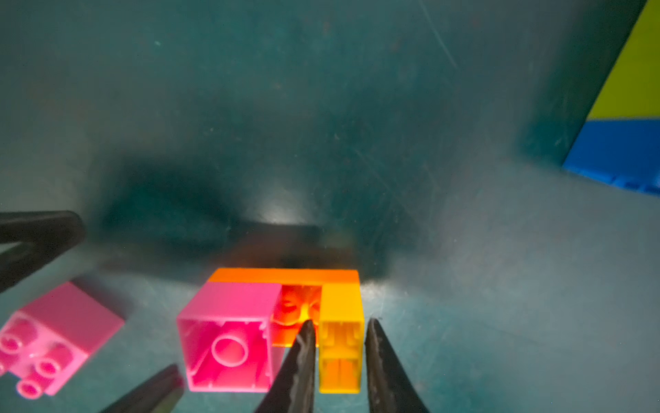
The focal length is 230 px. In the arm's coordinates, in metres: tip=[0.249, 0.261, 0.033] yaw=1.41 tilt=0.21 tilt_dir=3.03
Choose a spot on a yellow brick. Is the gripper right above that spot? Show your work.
Yellow brick: at (340, 304)
Where the gripper would land: (338, 333)
Error right in the picture ~ 0.000 m
Error up in the picture ~ 0.016 m
Picture right, in the arm's axes = (cos(yaw), sin(yaw)) = (cos(1.41), sin(1.41)) = (0.160, 0.987)
Picture up, in the arm's axes = (-sin(yaw), cos(yaw)) = (-0.987, 0.160)
Move = error right * picture right + error up * picture up = 0.000 * (0.160, 0.987) + 0.016 * (-0.987, 0.160) = (-0.016, 0.003) m
Goal = tip + move = (0.249, 0.261) + (-0.016, 0.003) = (0.233, 0.264) m
Distance to move = sqrt((-0.016)**2 + 0.003**2) = 0.016 m
Lined up (within 0.02 m)? 0.016 < 0.02, so yes
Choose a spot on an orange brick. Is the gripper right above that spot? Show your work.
Orange brick: at (285, 275)
Where the gripper would land: (338, 333)
Error right in the picture ~ -0.023 m
Error up in the picture ~ 0.019 m
Picture right, in the arm's axes = (cos(yaw), sin(yaw)) = (cos(1.41), sin(1.41)) = (0.160, 0.987)
Picture up, in the arm's axes = (-sin(yaw), cos(yaw)) = (-0.987, 0.160)
Move = error right * picture right + error up * picture up = -0.023 * (0.160, 0.987) + 0.019 * (-0.987, 0.160) = (-0.022, -0.020) m
Goal = tip + move = (0.249, 0.261) + (-0.022, -0.020) = (0.227, 0.241) m
Distance to move = sqrt((-0.022)**2 + (-0.020)**2) = 0.030 m
Lined up (within 0.02 m)? 0.030 >= 0.02, so no
